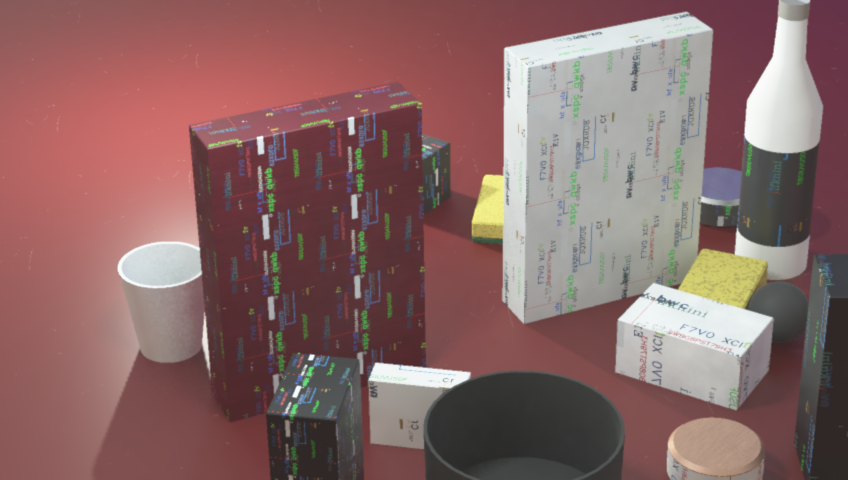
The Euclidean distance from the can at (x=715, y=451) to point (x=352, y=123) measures 0.4 meters.
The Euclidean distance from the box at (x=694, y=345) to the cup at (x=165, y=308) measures 0.5 meters.
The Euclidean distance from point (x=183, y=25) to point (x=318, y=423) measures 1.2 meters.
